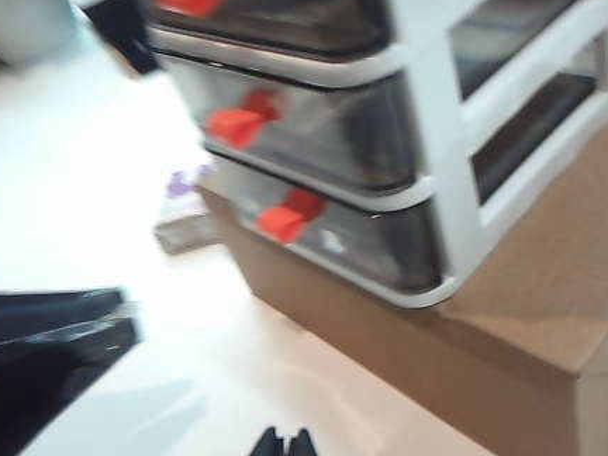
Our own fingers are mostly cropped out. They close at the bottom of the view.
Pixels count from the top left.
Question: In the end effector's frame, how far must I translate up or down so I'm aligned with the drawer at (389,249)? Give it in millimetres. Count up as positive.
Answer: -55

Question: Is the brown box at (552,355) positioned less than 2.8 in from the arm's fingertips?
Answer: No

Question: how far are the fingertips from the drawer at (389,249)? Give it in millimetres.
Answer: 143

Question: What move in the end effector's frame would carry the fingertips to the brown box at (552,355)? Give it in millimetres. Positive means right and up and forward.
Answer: [74, -71, 94]

